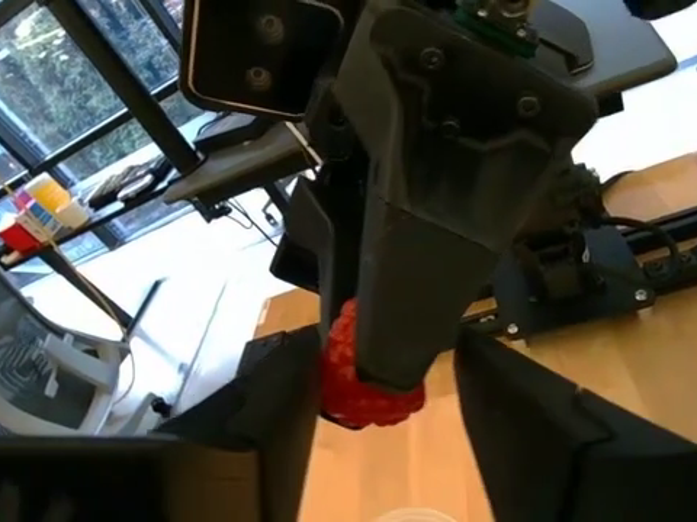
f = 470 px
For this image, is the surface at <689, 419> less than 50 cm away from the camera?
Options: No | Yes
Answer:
Yes
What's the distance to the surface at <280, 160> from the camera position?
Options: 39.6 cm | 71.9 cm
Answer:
71.9 cm
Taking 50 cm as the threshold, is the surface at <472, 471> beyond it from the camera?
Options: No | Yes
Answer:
No
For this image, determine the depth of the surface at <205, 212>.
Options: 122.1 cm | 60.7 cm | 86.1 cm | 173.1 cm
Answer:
86.1 cm
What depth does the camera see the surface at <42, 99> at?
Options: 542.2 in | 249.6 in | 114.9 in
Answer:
114.9 in
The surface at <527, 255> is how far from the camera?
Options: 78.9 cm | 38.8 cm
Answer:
38.8 cm
